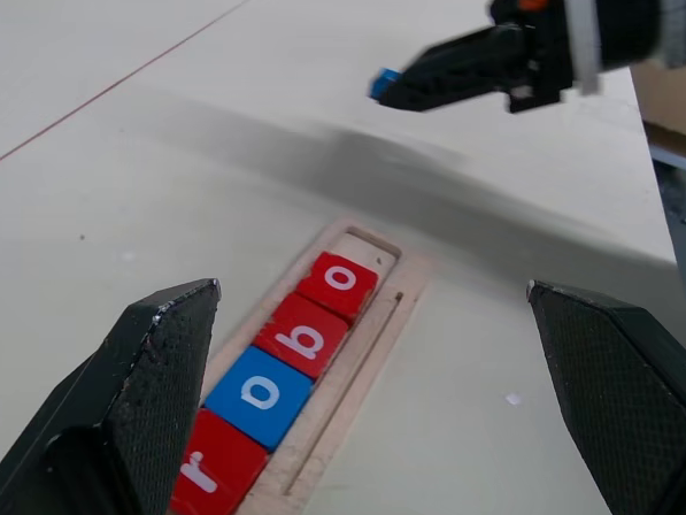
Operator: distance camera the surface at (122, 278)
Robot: roughly 19.3 centimeters
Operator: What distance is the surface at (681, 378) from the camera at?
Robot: roughly 6.3 centimeters
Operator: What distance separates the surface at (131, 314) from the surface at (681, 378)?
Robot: roughly 8.3 centimeters
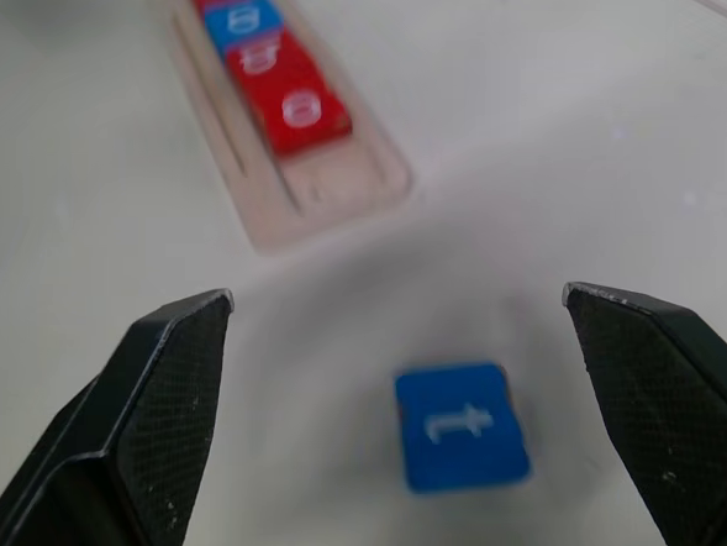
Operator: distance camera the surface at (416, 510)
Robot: roughly 11.3 centimeters
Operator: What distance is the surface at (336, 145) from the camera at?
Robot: roughly 18.1 centimeters
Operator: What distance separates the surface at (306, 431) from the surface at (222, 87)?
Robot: roughly 14.5 centimeters
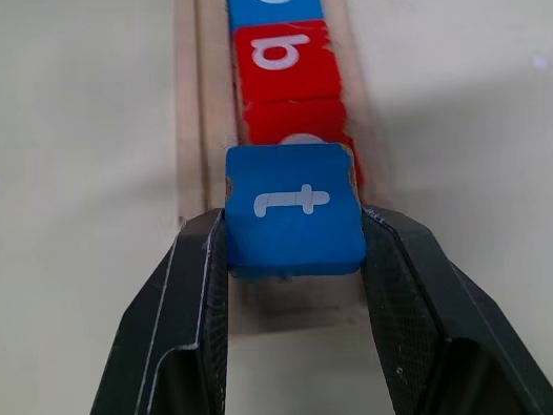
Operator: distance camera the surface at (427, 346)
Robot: roughly 6.3 centimeters
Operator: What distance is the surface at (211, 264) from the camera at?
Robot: roughly 7.1 centimeters
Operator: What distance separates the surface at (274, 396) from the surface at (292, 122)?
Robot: roughly 7.3 centimeters
